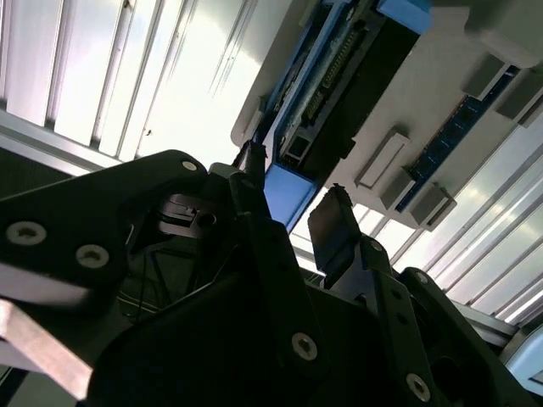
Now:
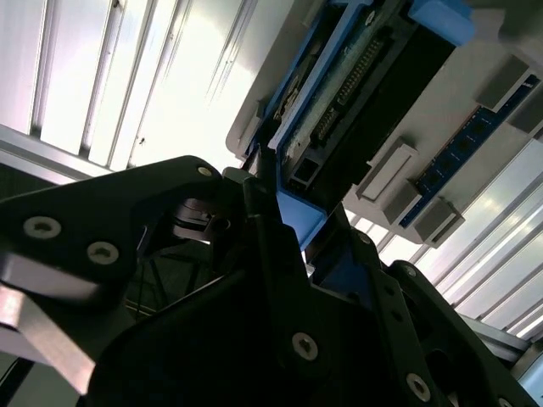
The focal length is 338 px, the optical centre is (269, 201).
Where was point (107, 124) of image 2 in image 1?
[117, 117]
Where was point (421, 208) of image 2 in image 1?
[414, 193]
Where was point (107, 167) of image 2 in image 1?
[116, 157]
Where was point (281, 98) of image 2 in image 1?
[280, 92]
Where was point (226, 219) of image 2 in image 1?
moved
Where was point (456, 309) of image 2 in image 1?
[447, 294]
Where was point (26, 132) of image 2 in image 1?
[41, 124]
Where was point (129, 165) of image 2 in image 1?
[136, 156]
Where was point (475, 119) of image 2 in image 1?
[463, 108]
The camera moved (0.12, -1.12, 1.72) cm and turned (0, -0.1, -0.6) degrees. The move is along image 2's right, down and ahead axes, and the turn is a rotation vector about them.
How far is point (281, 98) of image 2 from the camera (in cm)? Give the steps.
Match in image 1: (280, 92)
Lens distortion: small
Without the rotation = (280, 92) rotated by (0, 0.1, 0.6) degrees = (282, 92)
Parallax in y = 92 - 98 = -6 px, too small to triangulate
Estimated depth ≈ 20.1 cm
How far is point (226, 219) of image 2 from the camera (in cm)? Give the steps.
Match in image 1: it moved, so can't triangulate
Estimated depth ≈ 11.0 cm
